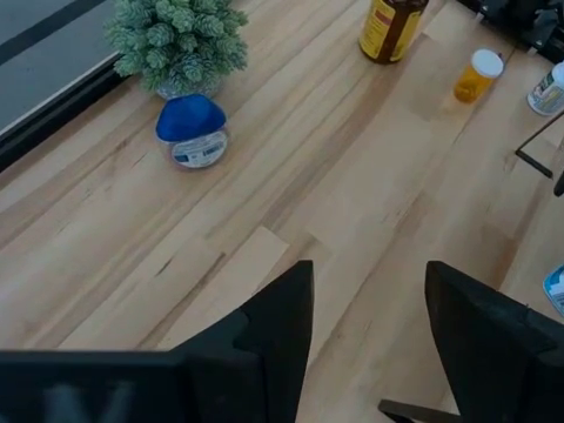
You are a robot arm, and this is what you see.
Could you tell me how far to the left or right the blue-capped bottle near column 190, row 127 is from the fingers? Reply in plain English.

The left/right displacement of the blue-capped bottle near column 190, row 127 relative to the tool tip is 15.9cm left.

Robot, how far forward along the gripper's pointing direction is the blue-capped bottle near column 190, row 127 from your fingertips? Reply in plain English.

Looking down the gripper's axis, the fingertips are behind the blue-capped bottle near column 190, row 127 by 28.9cm.

